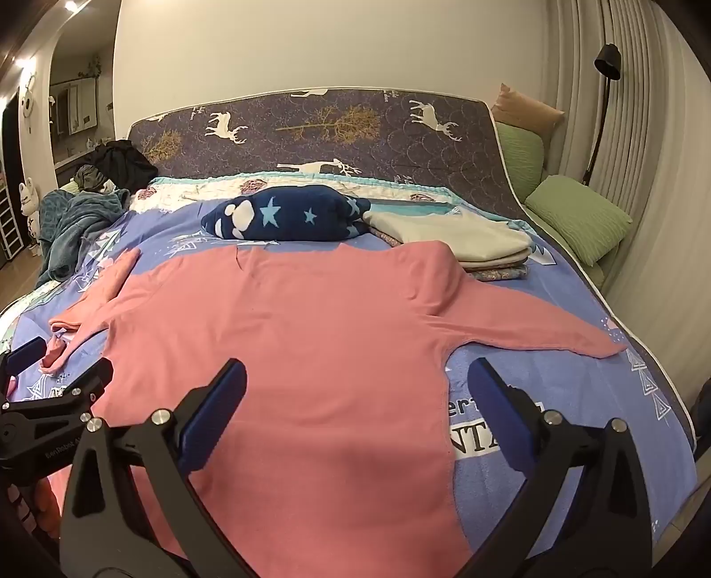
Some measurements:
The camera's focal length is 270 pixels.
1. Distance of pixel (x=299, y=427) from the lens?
Roughly 19.8 cm
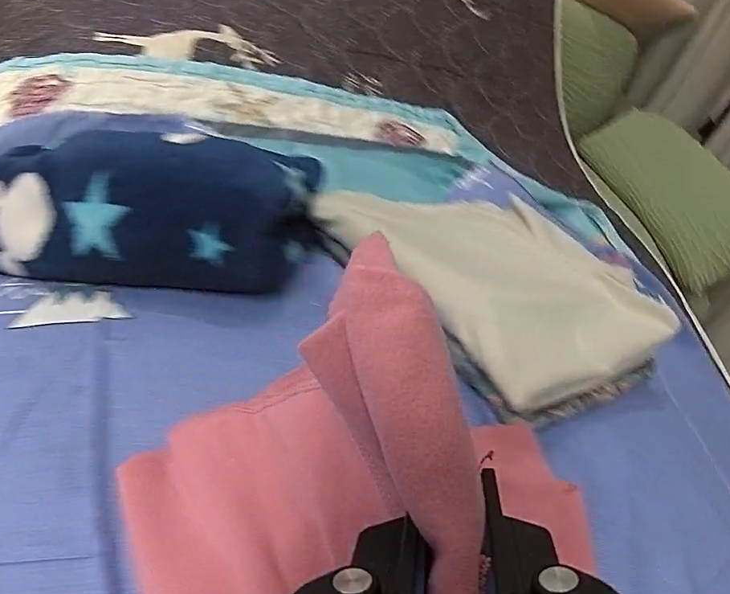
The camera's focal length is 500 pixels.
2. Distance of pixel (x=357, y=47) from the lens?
Roughly 86.6 cm
